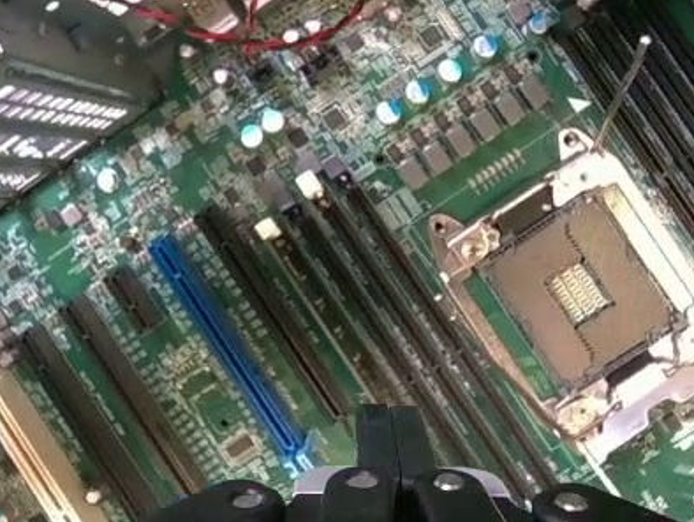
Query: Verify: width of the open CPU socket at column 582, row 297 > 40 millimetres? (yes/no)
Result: yes
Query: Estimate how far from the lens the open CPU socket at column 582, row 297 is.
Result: 9.8 inches
